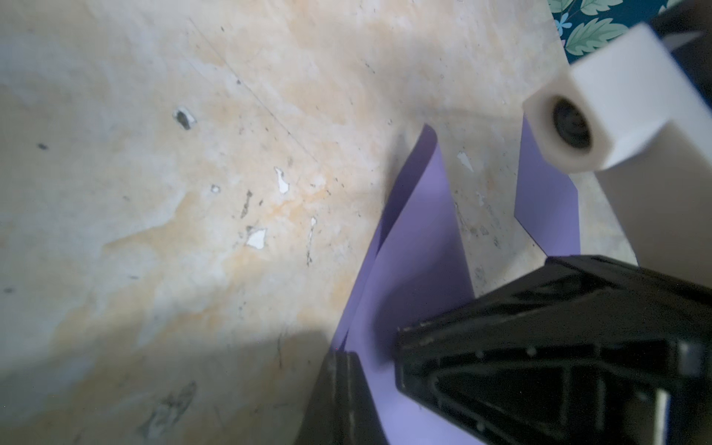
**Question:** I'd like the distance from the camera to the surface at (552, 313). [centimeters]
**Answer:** Somewhere near 8.1 cm.

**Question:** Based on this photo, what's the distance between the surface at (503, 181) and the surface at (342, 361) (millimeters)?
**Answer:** Approximately 172 mm.

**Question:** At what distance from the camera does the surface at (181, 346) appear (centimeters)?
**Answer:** Estimated at 7.0 cm.

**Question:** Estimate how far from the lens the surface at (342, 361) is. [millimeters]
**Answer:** 86 mm or so.

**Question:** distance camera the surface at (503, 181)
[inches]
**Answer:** 7.3 in, roughly.

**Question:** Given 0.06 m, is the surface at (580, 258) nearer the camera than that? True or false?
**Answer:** False.

